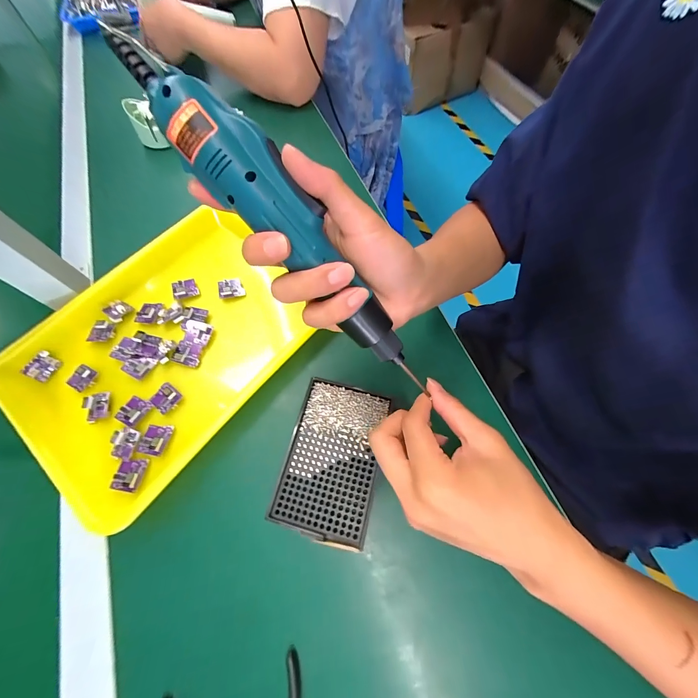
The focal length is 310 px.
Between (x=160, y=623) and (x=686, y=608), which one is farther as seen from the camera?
(x=160, y=623)

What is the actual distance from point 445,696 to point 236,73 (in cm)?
111.2

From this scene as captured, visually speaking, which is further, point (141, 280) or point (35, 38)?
point (35, 38)

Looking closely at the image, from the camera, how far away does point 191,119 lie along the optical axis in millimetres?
156

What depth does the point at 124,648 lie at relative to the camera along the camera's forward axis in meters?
0.25

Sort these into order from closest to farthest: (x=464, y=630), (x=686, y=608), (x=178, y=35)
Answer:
(x=686, y=608), (x=178, y=35), (x=464, y=630)

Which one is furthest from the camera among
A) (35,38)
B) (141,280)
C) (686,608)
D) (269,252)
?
(35,38)

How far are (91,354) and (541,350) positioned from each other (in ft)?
1.69

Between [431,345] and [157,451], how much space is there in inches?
12.13

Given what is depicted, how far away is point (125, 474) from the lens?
30.1cm

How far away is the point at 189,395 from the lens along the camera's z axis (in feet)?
1.09

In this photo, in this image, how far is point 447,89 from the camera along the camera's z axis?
170.7cm

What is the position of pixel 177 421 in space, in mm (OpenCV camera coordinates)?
(-176, 74, 322)

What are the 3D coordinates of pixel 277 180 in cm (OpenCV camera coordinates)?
(-4.0, -9.5, 17.2)

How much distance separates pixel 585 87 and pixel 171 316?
430 millimetres

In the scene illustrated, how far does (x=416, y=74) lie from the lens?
148.6 centimetres

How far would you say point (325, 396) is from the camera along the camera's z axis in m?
0.32

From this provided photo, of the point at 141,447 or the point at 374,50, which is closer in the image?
the point at 141,447

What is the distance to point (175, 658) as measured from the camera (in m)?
0.26

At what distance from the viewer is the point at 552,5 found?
4.361 feet

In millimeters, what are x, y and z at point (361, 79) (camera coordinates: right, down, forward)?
(27, -568, 644)

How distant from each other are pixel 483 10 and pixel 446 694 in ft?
7.99

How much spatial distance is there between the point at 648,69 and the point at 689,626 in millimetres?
329
